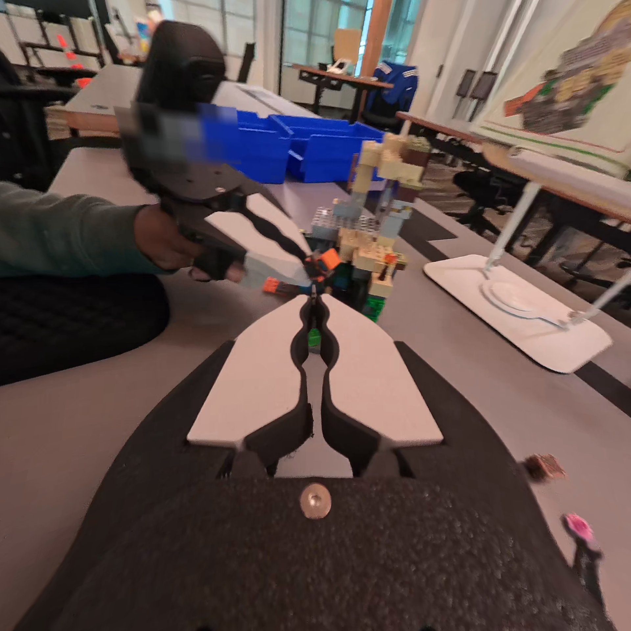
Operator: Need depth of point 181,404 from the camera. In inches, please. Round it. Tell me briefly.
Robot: In camera coordinates, point 181,404 has a depth of 3 inches.
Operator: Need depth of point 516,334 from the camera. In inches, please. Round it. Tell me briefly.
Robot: In camera coordinates, point 516,334 has a depth of 13 inches.
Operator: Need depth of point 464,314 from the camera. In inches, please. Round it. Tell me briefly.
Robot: In camera coordinates, point 464,314 has a depth of 14 inches.
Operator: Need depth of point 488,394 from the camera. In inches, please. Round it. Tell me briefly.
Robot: In camera coordinates, point 488,394 has a depth of 10 inches.
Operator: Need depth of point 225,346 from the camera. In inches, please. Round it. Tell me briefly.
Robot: In camera coordinates, point 225,346 has a depth of 4 inches.
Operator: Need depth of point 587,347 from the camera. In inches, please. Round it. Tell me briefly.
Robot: In camera coordinates, point 587,347 has a depth of 13 inches.
